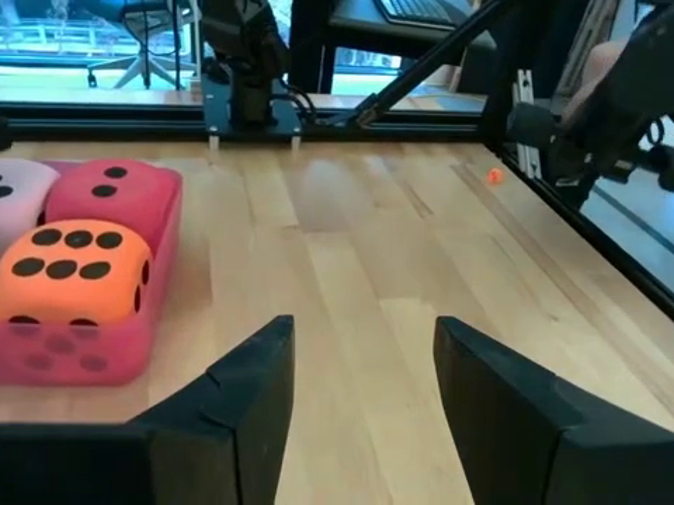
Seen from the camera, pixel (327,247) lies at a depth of 46 cm.
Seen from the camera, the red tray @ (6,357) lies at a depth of 27 cm.
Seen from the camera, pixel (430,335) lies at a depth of 39 cm.
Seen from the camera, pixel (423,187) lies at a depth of 59 cm.
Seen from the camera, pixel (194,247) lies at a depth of 43 cm.
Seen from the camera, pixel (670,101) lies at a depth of 35 cm.
